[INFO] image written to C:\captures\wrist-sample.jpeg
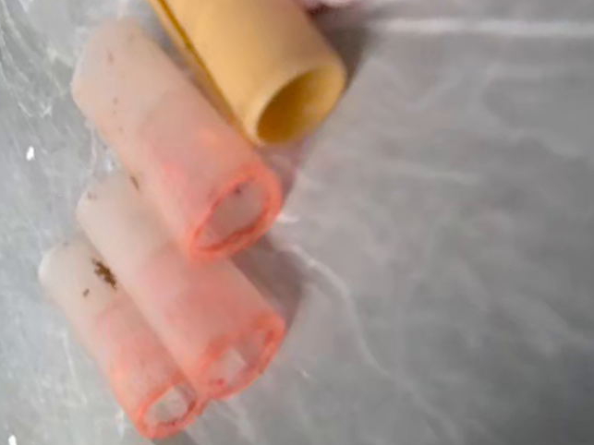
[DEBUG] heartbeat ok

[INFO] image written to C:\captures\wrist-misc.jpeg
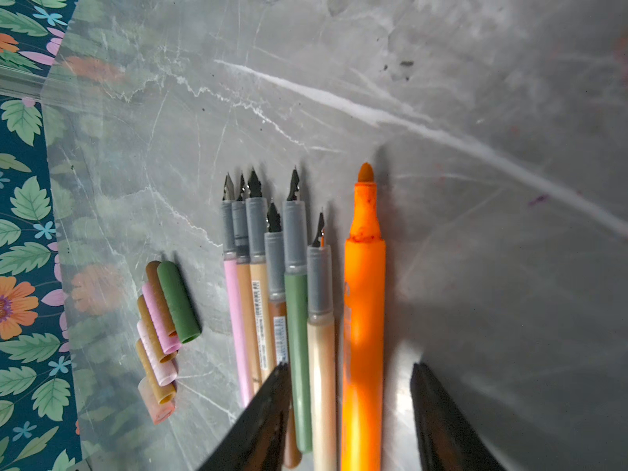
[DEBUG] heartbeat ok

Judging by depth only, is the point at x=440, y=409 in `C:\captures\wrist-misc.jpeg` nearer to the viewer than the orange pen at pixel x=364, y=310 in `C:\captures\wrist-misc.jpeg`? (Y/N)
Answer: Y.
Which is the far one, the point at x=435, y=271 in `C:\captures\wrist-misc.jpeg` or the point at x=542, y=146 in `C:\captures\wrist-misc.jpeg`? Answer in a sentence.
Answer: The point at x=435, y=271 in `C:\captures\wrist-misc.jpeg` sits farther back.
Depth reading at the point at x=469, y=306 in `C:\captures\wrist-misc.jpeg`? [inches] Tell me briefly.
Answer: About 3.2 inches.
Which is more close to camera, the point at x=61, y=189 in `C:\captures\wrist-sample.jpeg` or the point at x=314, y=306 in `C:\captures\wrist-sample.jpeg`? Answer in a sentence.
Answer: That's the point at x=314, y=306 in `C:\captures\wrist-sample.jpeg`.
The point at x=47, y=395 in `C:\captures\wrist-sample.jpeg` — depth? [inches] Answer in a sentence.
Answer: It's about 5.3 inches away.
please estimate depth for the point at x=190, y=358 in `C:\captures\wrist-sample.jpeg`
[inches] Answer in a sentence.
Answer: That's 3.3 inches.
